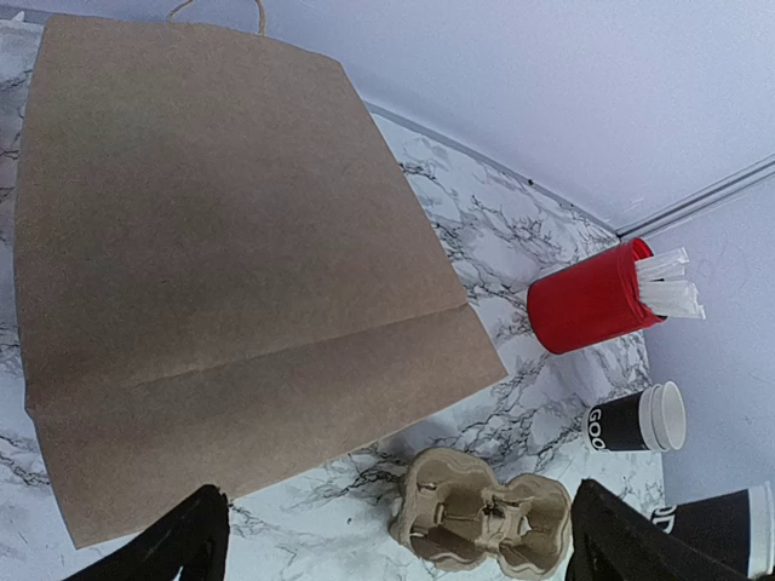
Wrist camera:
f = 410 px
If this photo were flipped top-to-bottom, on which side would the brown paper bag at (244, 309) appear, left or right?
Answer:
Left.
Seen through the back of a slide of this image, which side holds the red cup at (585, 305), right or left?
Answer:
Left.
